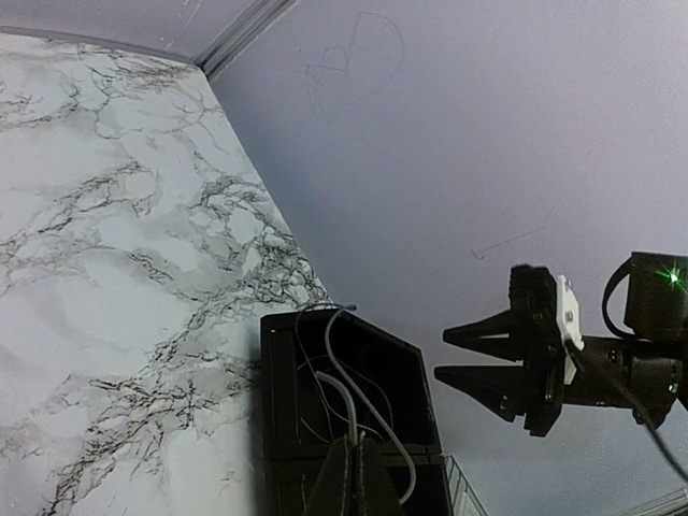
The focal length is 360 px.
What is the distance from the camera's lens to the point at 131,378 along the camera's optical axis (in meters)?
0.202

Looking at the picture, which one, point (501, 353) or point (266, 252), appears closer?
point (501, 353)

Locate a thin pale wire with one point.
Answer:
(328,344)

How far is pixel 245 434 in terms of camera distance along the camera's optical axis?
254 millimetres

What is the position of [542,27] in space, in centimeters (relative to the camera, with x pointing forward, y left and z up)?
(32.7, -22.8, 28.3)

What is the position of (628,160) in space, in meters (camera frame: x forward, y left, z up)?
(0.328, -0.325, 0.123)

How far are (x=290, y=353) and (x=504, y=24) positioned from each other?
431mm

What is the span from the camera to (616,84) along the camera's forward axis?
1.021ft

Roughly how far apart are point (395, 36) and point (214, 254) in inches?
13.41

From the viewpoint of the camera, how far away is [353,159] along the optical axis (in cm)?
45.1

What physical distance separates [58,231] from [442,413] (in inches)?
20.12

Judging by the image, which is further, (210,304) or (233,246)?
(233,246)

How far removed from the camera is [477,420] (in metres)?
0.475

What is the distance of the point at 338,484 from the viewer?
6.8 cm

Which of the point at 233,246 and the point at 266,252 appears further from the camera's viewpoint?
the point at 266,252

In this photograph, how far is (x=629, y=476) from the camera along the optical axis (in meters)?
0.393

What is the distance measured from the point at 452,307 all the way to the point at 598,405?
0.796ft

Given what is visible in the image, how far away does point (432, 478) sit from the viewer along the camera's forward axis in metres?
0.301
